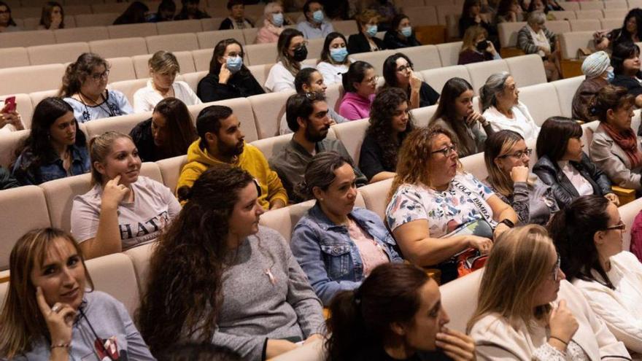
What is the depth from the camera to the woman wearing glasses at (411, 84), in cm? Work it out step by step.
Edges: (389, 56), (430, 105)
True size across the view ≈ 33.4 cm
Size in pixels = √((430 - 389)² + (105 - 56)²) = 64 px
Focal length ≈ 820 px
Distance from the camera = focal length × true size / size in pixels = 820 × 33.4 / 64 = 427.9 cm
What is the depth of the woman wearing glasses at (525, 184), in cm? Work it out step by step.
Edges: (493, 132), (544, 225)
True size across the view ≈ 38.1 cm
Size in pixels = √((544 - 493)² + (225 - 132)²) = 106 px
Distance from the camera = focal length × true size / size in pixels = 820 × 38.1 / 106 = 294.7 cm
